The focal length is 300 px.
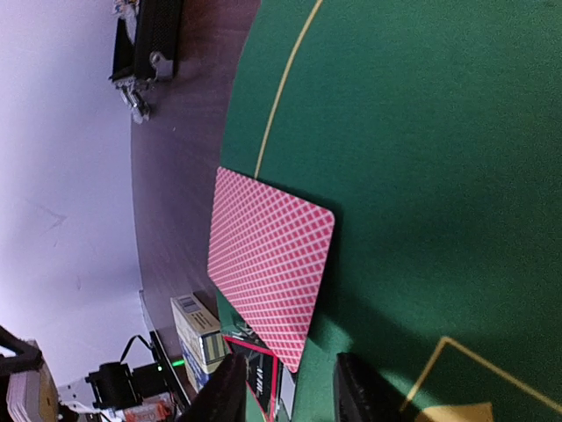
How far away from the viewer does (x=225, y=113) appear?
0.482 ft

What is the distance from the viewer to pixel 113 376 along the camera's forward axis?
0.40 metres

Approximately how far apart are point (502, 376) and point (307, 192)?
80 millimetres

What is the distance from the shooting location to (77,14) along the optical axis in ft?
1.12

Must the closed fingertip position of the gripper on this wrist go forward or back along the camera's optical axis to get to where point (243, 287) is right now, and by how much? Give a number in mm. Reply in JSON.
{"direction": "forward", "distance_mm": 39}

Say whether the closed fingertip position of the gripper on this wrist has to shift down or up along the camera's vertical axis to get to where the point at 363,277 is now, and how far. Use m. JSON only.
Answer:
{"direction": "up", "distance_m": 0.035}

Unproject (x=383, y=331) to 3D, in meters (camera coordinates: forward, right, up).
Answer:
(0.079, 0.029, -0.036)

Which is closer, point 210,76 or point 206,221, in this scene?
point 210,76

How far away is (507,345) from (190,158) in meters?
0.20

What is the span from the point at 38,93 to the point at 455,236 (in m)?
0.58

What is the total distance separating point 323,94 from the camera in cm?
8.7

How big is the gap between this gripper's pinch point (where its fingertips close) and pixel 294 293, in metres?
0.03

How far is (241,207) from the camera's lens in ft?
0.43

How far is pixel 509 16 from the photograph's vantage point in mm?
40

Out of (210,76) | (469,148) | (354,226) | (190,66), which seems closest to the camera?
(469,148)

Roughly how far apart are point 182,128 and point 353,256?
17.1 cm

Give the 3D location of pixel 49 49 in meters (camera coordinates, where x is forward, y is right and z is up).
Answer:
(0.339, -0.393, 0.265)

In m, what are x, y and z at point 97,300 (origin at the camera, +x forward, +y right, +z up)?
(0.559, -0.424, -0.206)

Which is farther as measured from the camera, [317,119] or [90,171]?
[90,171]

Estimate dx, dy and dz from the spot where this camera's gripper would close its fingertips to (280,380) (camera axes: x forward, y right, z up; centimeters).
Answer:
(2.1, -0.4, -1.9)

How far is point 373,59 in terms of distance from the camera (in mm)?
70

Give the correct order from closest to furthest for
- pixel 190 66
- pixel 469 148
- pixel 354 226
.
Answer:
pixel 469 148 → pixel 354 226 → pixel 190 66

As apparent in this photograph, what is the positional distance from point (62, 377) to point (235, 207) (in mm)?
843

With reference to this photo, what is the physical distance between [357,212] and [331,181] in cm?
1.3

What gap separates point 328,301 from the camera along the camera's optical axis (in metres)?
0.10

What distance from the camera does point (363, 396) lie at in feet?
0.23
